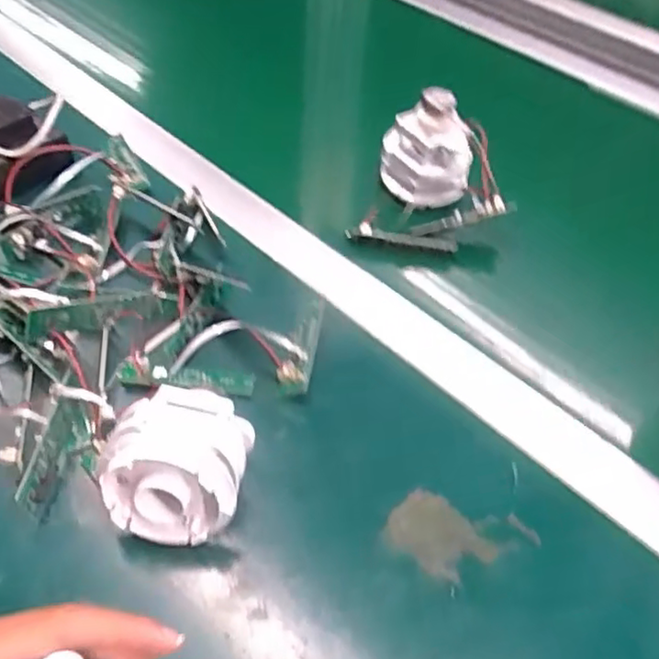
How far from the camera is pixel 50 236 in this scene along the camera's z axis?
19.21 inches

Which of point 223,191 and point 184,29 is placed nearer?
point 223,191

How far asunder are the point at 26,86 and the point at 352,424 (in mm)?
522

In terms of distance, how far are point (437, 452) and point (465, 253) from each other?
0.182 metres

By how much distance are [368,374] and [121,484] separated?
16.4 cm

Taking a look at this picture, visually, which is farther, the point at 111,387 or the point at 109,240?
the point at 109,240

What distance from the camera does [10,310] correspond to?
1.408 feet

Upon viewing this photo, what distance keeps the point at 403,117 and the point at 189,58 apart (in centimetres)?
103.8

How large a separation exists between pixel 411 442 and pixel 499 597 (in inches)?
3.80

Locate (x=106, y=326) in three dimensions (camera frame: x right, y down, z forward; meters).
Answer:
(-0.144, -0.002, 0.428)

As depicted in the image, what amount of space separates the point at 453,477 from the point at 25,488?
23.5 centimetres

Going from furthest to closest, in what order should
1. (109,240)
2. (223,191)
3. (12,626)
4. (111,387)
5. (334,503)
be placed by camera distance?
1. (223,191)
2. (109,240)
3. (111,387)
4. (334,503)
5. (12,626)

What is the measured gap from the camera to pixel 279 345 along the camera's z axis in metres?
0.414

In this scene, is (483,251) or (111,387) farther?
(483,251)

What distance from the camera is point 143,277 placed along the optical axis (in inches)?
18.88

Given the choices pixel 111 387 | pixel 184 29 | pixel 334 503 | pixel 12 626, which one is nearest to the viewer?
pixel 12 626

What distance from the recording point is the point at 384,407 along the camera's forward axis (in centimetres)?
40.8

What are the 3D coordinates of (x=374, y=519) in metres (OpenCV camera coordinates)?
(0.025, 0.105, 0.366)

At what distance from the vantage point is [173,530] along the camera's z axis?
1.109ft

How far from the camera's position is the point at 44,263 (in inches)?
18.90

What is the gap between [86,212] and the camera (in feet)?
1.671

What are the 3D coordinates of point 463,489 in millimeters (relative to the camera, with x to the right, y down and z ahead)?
(77, 91, 375)

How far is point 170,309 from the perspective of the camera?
0.444 meters
